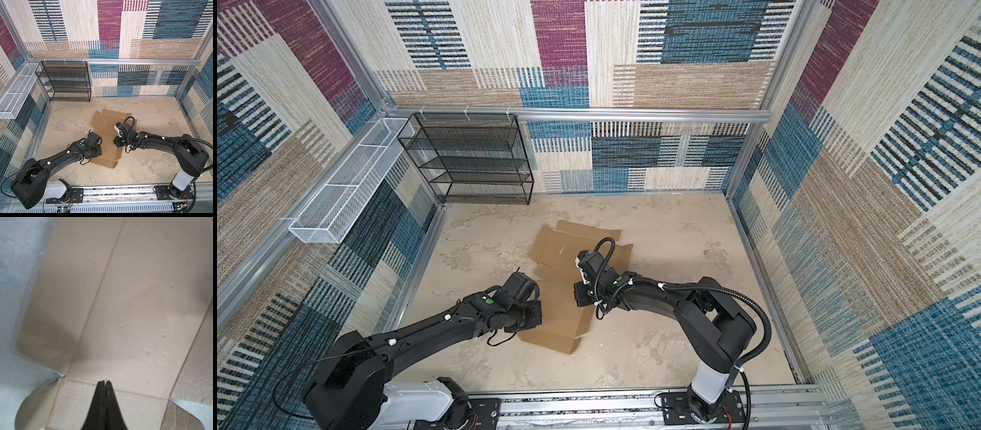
Q1. Give me the depth of the flat paper box located at column 124, row 309. (in millimetres)
A1. 118

Q2. How far does pixel column 141, row 381 lie from the point of view of this shot? (in millimetres)
A2. 143

Q3. So how far away from us is pixel column 180, row 374 in this picture? (in millimetres)
A3. 158

Q4. Next, the distance between the flat paper box located at column 124, row 309 and pixel column 180, row 374. (in millimetres)
A4. 115

